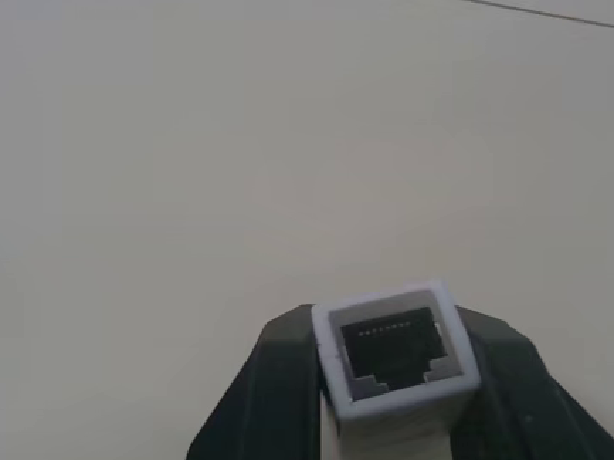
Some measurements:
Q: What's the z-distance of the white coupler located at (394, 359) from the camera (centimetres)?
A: approximately 7.6 cm
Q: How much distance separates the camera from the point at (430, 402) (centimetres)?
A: approximately 7.1 cm
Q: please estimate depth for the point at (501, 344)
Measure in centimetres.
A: approximately 7.4 cm
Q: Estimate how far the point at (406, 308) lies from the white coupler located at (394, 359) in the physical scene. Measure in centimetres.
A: approximately 0.8 cm
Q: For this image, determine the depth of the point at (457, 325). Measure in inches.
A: approximately 3.0 in
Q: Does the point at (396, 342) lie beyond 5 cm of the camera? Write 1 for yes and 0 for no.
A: 1
